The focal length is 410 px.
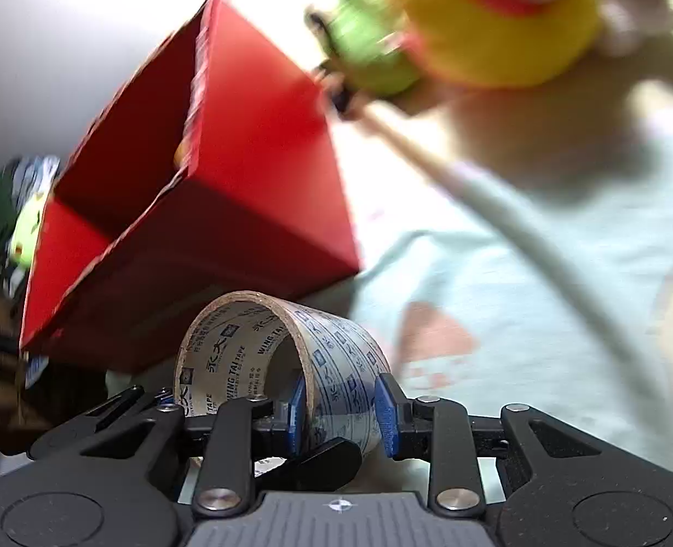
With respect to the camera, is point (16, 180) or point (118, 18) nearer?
point (118, 18)

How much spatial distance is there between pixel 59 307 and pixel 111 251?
87 mm

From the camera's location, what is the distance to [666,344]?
0.429 ft

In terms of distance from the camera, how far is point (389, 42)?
229 mm

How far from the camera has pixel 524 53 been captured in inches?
7.12

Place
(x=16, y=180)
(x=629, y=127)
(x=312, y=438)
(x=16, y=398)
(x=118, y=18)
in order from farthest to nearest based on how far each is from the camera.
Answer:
(x=16, y=398)
(x=16, y=180)
(x=118, y=18)
(x=629, y=127)
(x=312, y=438)

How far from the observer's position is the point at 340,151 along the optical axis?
0.282 meters

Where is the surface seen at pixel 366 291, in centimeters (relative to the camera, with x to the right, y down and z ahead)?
(1.7, 1.0, 23.4)

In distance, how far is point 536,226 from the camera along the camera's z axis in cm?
17.4

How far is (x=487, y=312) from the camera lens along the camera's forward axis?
189 millimetres

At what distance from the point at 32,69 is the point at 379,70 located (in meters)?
0.787

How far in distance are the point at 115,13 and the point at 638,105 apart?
774 mm

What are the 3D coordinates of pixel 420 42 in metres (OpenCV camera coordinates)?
(0.043, -0.120, 0.185)

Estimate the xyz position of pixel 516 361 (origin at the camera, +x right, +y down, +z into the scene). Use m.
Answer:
(0.083, 0.040, 0.173)

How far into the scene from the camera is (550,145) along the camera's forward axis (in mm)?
191

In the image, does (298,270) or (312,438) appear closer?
(312,438)

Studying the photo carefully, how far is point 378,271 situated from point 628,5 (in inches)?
8.64

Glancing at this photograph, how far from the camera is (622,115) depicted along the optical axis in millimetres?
168

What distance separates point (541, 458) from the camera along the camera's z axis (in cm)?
6.3

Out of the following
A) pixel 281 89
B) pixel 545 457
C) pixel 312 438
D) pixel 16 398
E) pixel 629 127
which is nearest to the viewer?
pixel 545 457

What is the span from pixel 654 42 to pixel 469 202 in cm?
16.5

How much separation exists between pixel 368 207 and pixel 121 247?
14.7 cm
